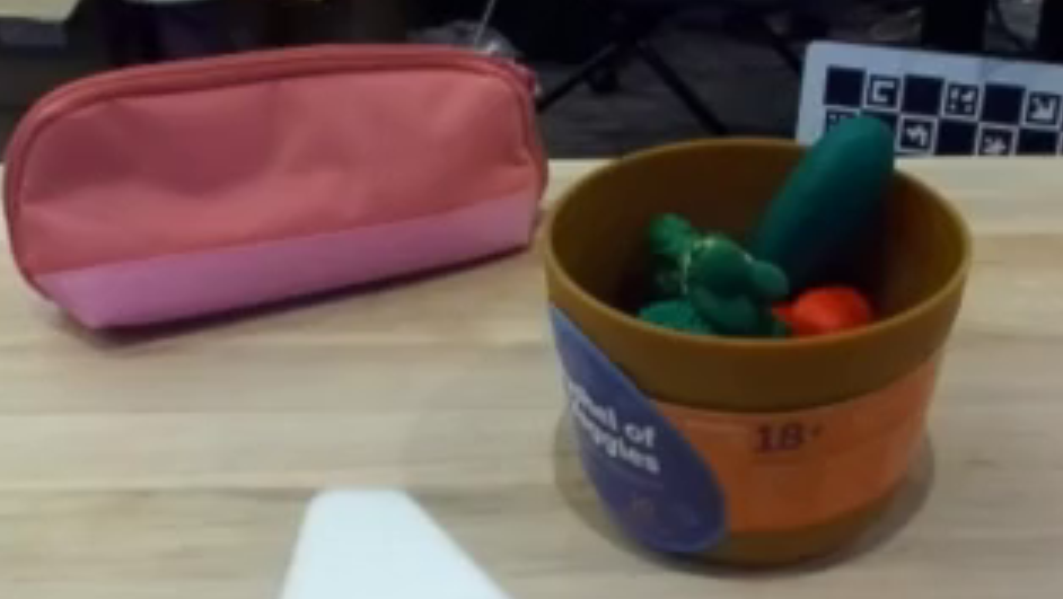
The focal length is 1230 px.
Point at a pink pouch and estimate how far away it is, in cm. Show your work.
Pixel: (275, 170)
Edge pixels: (7, 220), (538, 131)
Apparent size = √((538 - 7)² + (220 - 131)²) = 538 px
Actual size ≈ 23.3 cm
Depth = focal length × actual size / apparent size = 1230 × 23.3 / 538 = 53.3 cm
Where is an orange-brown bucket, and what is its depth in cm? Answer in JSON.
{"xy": [746, 357], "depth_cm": 35.5}
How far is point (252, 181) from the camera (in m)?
0.535
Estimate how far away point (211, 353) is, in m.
0.512
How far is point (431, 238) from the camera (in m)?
0.564
